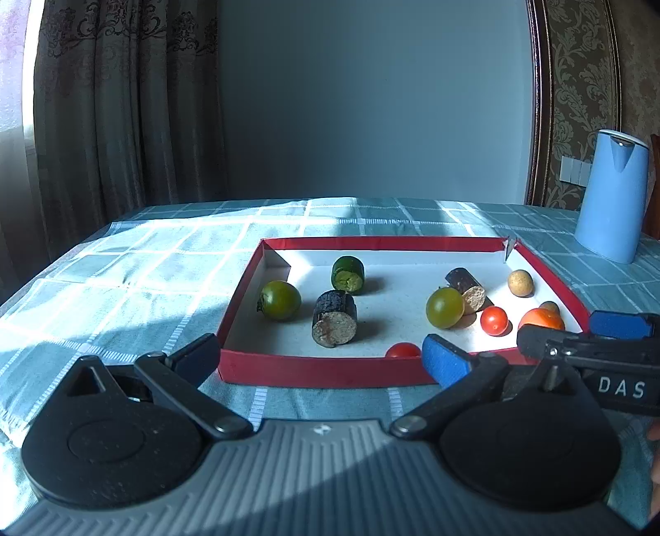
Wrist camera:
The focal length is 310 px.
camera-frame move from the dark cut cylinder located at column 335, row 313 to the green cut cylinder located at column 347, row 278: 0.5 inches right, 0.9 inches up and 2.7 inches forward
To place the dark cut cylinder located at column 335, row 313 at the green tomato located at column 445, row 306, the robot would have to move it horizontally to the right in the image.
